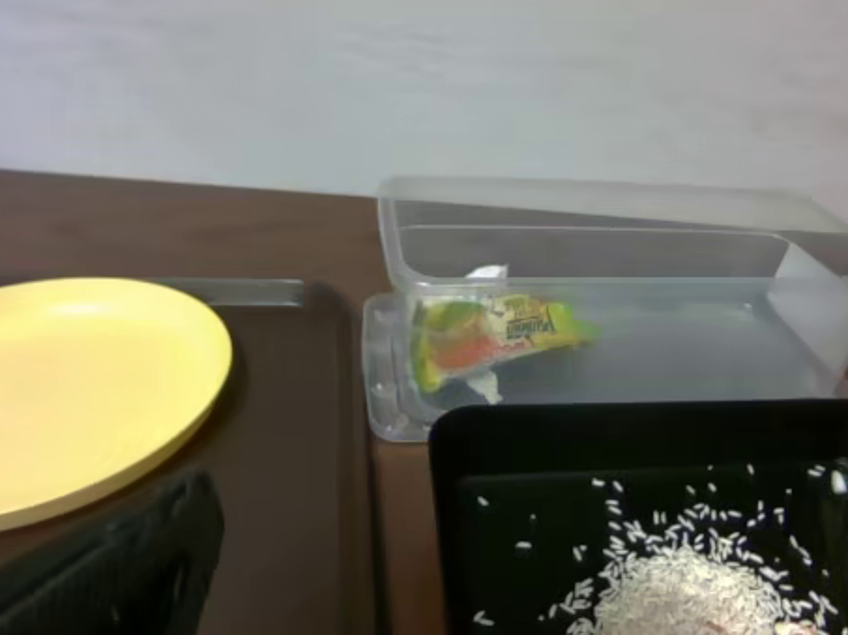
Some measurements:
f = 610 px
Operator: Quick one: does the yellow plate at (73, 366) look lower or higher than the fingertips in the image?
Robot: Higher.
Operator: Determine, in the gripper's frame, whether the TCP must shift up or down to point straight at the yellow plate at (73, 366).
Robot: Down.
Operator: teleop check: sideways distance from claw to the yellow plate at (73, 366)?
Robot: Left by 24.3 cm.
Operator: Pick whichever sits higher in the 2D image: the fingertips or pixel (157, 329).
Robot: Pixel (157, 329).
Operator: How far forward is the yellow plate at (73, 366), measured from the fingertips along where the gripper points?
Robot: 21.5 cm.
